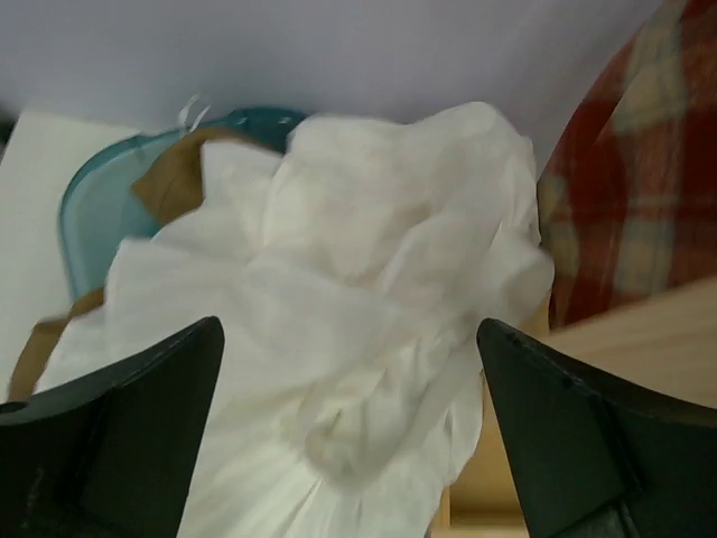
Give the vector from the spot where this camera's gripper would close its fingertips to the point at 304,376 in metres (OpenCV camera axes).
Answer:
(-0.032, 0.044, 0.118)

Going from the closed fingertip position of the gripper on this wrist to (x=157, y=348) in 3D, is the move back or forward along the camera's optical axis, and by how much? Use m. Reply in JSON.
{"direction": "back", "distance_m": 0.034}

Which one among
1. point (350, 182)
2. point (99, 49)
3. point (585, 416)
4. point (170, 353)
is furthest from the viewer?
point (99, 49)

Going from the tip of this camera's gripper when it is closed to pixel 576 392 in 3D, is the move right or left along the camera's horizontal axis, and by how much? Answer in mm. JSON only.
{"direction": "right", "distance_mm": 46}

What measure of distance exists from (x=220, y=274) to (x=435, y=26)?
236mm

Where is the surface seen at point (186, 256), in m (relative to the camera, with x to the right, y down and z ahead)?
(-0.121, -0.012, 0.303)

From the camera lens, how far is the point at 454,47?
335 mm

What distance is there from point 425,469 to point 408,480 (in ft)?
0.046

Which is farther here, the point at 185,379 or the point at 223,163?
the point at 223,163

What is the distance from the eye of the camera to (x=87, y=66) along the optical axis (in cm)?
38.9

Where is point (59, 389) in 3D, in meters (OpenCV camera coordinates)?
(-0.061, 0.024, 0.088)

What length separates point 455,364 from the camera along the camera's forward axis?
311mm

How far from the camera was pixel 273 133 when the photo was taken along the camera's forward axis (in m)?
0.402

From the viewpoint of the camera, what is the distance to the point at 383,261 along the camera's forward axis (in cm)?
29.7

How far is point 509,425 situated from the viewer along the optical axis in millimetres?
126

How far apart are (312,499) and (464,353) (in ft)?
0.461

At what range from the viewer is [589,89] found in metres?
0.363

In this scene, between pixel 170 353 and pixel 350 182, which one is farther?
pixel 350 182

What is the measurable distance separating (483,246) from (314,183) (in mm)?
131

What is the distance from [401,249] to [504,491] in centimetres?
26.8

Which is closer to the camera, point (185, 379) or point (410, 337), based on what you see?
point (185, 379)

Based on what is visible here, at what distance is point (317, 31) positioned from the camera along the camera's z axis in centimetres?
33.2

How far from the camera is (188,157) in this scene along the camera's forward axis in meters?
0.363

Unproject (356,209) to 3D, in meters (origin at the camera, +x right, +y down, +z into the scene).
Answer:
(-0.002, -0.044, 0.304)

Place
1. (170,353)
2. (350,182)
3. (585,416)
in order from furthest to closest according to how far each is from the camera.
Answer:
(350,182), (170,353), (585,416)

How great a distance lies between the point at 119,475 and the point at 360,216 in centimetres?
23.4

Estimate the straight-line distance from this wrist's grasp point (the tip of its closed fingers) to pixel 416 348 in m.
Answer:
0.169
